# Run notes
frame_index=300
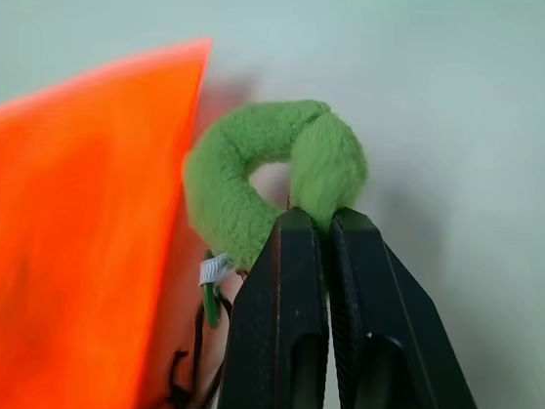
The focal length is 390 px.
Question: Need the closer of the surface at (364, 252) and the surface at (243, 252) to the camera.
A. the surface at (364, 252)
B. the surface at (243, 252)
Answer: A. the surface at (364, 252)

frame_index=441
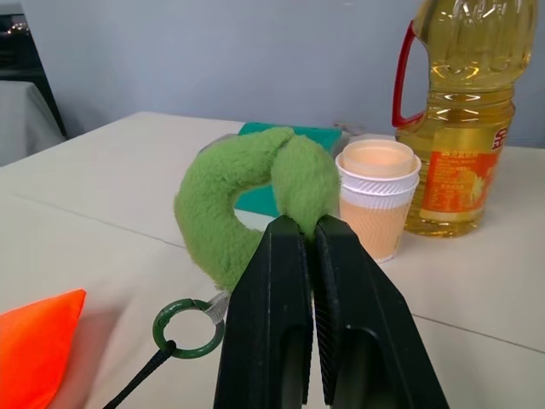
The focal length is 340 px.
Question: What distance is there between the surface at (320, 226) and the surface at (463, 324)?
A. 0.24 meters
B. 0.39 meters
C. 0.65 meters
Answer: A. 0.24 meters

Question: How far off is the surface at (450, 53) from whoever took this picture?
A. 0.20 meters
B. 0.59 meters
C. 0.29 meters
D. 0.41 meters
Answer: C. 0.29 meters

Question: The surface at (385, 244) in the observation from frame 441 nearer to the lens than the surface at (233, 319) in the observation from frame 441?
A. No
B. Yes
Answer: A. No

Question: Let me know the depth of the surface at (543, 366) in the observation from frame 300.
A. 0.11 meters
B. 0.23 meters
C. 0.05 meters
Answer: A. 0.11 meters

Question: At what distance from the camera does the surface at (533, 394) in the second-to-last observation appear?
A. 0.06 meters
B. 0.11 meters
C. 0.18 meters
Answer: B. 0.11 meters

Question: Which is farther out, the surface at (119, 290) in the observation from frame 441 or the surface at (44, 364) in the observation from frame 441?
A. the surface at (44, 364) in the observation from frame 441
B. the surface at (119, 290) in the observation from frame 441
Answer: B. the surface at (119, 290) in the observation from frame 441

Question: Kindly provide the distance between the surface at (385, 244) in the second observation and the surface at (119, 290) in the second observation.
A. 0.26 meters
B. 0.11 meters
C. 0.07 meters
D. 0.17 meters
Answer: A. 0.26 meters

